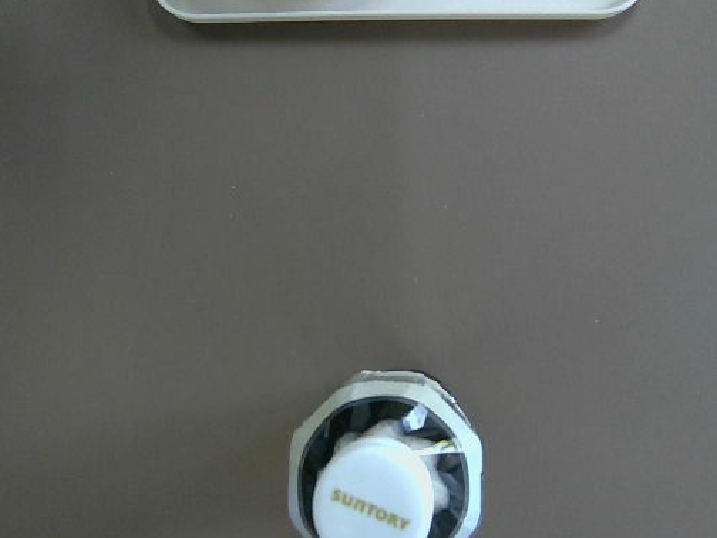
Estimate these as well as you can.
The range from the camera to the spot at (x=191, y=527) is 14.4 inches.
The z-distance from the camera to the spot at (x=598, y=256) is 14.5 inches.
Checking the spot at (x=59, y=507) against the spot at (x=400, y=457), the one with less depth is the spot at (x=400, y=457).
